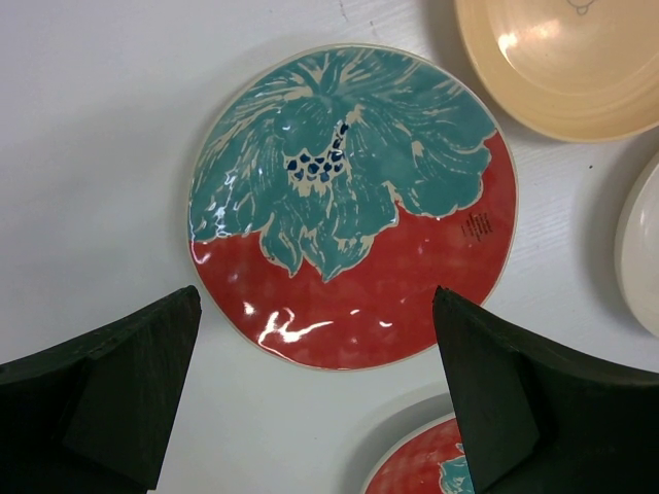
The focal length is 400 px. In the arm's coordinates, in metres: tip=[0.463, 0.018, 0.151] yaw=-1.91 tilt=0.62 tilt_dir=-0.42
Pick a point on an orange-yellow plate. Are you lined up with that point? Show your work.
Orange-yellow plate: pixel (570, 66)
Where the gripper would land if lowered straight down: (310, 228)
Offset right in the picture ≈ 0.170 m
Offset up in the picture ≈ 0.104 m
Picture right, in the arm's axes = (cos(yaw), sin(yaw)) = (cos(-1.91), sin(-1.91)) = (-0.333, -0.943)
Picture up, in the arm's axes = (-sin(yaw), cos(yaw)) = (0.943, -0.333)
Move = offset right × picture right + offset up × picture up = 0.170 × (-0.333, -0.943) + 0.104 × (0.943, -0.333) = (0.041, -0.195) m
Goal = tip + move = (0.463, 0.018) + (0.041, -0.195) = (0.504, -0.177) m
Distance to move = √(0.041² + (-0.195)²) = 0.199 m
Lined up (within 0.02 m)? 0.199 ≥ 0.02, so no
